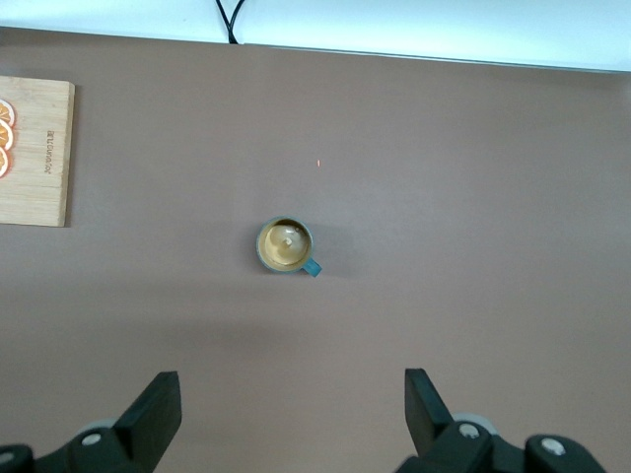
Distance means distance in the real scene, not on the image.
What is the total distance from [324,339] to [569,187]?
0.496m

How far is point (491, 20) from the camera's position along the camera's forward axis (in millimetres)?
594

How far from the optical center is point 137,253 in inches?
24.75

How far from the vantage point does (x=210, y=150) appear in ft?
2.083

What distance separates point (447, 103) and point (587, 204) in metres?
0.300

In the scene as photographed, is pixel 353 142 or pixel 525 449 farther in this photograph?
pixel 353 142

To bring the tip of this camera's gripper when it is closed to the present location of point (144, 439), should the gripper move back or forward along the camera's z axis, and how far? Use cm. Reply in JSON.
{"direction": "back", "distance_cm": 4.6}

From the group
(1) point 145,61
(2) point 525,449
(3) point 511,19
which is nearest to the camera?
(2) point 525,449

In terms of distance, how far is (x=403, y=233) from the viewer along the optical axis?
2.115 feet

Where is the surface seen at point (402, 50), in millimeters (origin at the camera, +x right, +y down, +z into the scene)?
(144, -319, 644)

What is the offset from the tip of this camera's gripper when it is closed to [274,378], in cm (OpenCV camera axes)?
(-6.1, 17.5, 47.0)

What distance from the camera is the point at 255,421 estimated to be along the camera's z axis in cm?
63.2

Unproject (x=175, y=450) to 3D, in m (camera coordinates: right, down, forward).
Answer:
(-0.235, 0.352, 0.625)

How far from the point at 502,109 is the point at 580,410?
536mm

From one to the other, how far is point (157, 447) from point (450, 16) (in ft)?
2.225

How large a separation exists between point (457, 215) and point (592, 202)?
23.9 centimetres

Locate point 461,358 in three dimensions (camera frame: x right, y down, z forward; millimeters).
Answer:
(244, 204, 645)

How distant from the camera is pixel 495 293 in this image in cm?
64.8

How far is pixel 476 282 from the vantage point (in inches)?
25.50

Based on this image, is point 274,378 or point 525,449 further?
point 274,378

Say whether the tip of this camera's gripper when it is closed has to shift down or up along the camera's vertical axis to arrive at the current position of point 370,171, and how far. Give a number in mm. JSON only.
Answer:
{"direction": "up", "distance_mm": 171}

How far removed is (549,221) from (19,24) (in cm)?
95.0

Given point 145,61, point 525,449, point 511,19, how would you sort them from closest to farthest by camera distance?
point 525,449
point 511,19
point 145,61

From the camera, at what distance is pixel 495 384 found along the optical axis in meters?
0.646

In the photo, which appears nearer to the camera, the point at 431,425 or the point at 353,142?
the point at 431,425

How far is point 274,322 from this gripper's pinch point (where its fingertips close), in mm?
482

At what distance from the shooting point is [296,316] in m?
0.637
